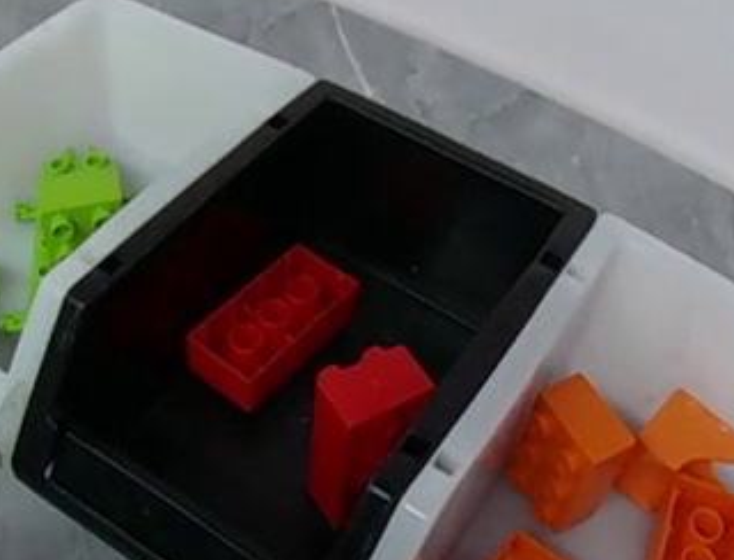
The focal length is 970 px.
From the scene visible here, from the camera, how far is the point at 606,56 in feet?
1.677

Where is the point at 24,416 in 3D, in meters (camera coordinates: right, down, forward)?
(-0.110, 0.042, 0.295)

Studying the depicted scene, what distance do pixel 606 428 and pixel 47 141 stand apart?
0.269 metres

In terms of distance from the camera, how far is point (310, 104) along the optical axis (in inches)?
14.09

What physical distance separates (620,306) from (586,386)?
0.038 meters

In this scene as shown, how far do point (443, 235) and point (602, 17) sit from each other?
0.204 m

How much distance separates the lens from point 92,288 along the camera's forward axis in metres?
0.290

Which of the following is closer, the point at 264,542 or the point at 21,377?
the point at 21,377

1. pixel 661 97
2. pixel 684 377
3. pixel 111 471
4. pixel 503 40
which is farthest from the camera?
pixel 503 40

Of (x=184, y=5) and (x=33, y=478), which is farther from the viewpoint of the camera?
(x=184, y=5)

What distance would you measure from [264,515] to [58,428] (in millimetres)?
80

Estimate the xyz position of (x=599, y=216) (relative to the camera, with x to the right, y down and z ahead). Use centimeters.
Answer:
(8.2, -2.3, 33.3)

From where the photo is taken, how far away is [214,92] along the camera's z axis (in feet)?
1.296

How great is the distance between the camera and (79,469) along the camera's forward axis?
29.0 centimetres

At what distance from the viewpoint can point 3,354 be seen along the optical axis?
363 millimetres

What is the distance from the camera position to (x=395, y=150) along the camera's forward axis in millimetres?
361

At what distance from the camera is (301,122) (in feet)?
1.162

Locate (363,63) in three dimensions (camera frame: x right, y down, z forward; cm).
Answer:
(-0.1, -11.8, 51.8)

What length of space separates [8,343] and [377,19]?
31.9 cm

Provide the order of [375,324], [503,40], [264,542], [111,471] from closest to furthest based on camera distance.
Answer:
[111,471] → [264,542] → [375,324] → [503,40]

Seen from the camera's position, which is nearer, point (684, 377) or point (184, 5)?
point (684, 377)

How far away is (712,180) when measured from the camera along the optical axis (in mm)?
505

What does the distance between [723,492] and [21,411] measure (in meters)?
0.243
